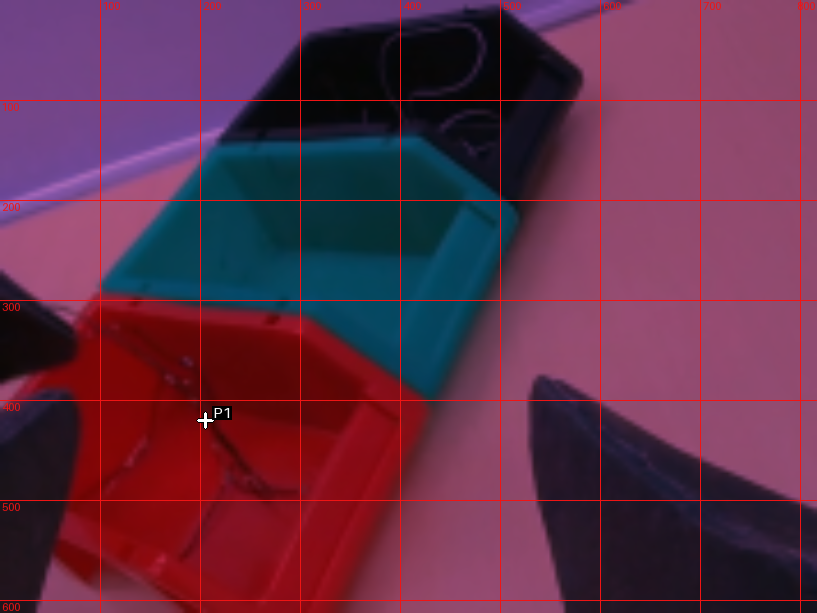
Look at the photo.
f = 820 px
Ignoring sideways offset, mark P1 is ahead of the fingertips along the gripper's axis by 5.8 in.
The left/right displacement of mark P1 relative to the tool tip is 2.3 in to the left.
